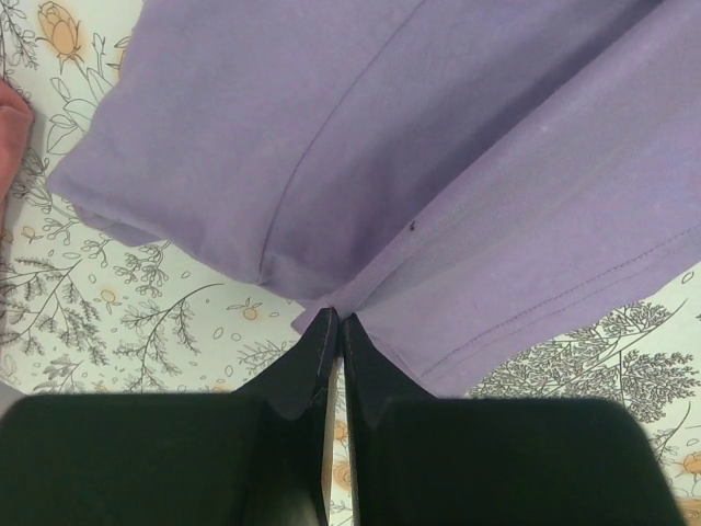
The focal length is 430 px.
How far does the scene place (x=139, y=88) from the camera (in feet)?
0.571

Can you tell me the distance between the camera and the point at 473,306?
0.202m

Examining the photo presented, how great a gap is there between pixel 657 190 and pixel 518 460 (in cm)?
18.3

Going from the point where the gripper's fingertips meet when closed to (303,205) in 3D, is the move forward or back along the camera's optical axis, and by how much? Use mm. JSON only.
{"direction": "forward", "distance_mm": 44}

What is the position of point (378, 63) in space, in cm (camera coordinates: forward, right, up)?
(16.1, 1.4, 7.7)

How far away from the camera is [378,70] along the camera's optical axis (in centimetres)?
16.2

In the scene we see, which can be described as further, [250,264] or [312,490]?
[250,264]

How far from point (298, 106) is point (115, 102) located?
78mm

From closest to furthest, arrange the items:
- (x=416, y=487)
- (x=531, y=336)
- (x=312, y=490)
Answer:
(x=416, y=487) < (x=312, y=490) < (x=531, y=336)

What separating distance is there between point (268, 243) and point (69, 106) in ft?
0.367

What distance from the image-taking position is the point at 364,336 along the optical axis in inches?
4.53

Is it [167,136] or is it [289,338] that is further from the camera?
[289,338]

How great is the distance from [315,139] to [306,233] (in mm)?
43

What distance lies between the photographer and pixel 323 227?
0.648 ft

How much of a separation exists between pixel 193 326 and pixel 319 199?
0.405ft

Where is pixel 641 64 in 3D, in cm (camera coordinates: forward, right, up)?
(13.4, 9.5, 6.4)

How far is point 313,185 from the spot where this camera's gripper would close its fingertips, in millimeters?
68

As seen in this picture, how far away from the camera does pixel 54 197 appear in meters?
0.225

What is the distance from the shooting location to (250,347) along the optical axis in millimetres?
262

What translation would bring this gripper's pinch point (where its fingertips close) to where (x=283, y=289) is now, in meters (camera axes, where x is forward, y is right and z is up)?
(0.063, -0.028, 0.007)

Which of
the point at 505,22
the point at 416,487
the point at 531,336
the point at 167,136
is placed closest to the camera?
the point at 416,487

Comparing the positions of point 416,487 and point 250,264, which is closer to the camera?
point 416,487

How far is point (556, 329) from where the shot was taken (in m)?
0.211

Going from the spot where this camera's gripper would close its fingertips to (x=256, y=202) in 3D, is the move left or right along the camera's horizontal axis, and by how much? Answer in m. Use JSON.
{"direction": "left", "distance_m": 0.037}

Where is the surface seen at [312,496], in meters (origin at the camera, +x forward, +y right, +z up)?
(0.066, -0.005, -0.036)

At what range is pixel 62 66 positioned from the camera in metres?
0.186

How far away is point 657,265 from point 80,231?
0.944ft
